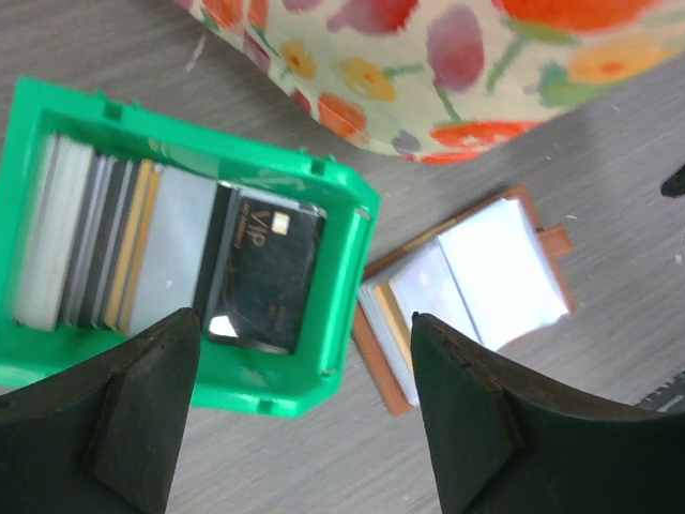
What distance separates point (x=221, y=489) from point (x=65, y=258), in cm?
Estimated: 17.6 cm.
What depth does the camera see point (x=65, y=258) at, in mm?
I'd estimate 199 mm.
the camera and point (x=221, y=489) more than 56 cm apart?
no
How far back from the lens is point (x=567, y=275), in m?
0.373 m, roughly.
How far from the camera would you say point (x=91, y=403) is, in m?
I'd estimate 0.071 m.
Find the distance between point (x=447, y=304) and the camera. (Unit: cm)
That's 31.3 cm.
